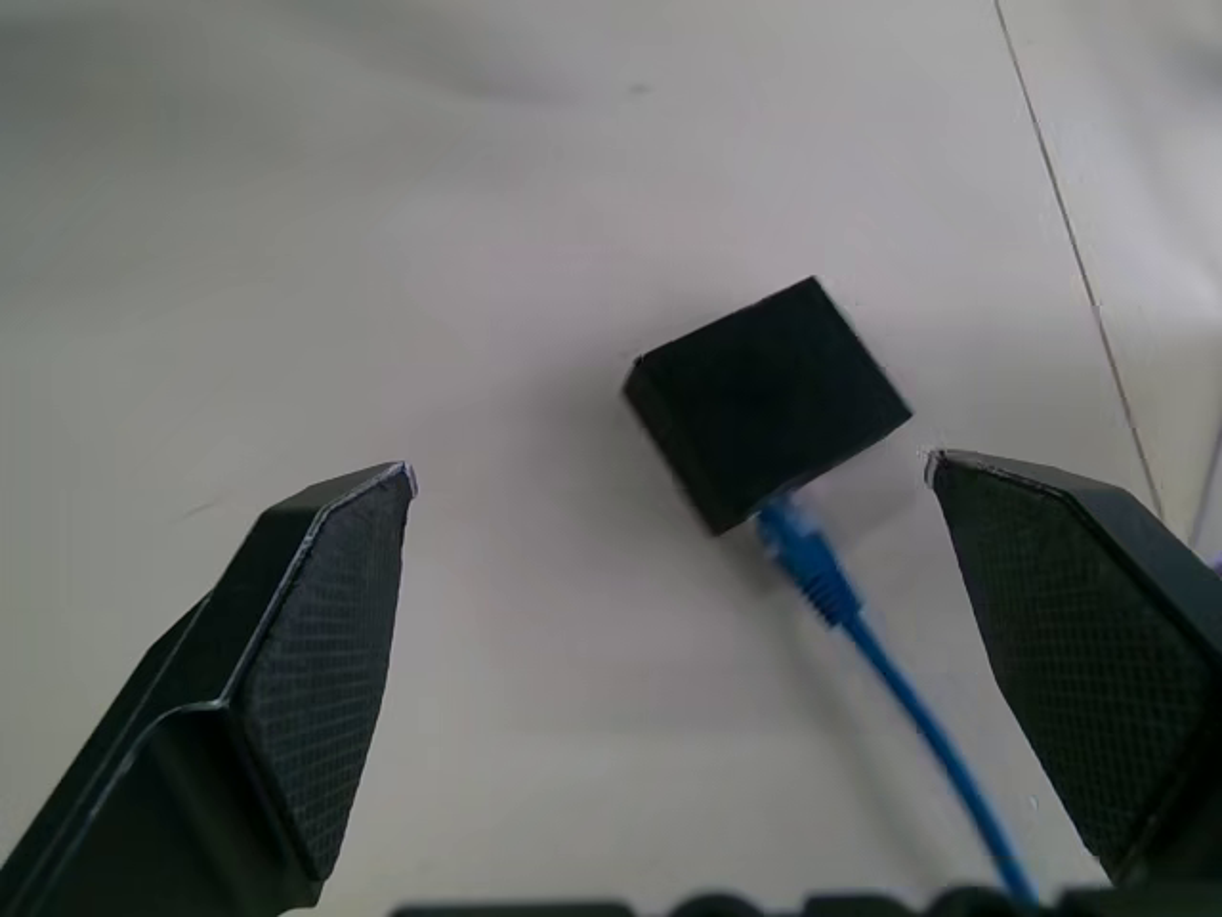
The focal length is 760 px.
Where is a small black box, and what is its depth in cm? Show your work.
Pixel: (757, 402)
Opposite edges: (718, 319), (812, 479)
Apparent span = √((812 - 718)² + (479 - 319)²) = 186 px
True span ≈ 4.6 cm
Depth = focal length × true span / apparent span = 760 × 4.6 / 186 = 18.8 cm
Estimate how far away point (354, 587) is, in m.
0.079
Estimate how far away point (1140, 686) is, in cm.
6.4
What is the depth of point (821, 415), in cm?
18.3
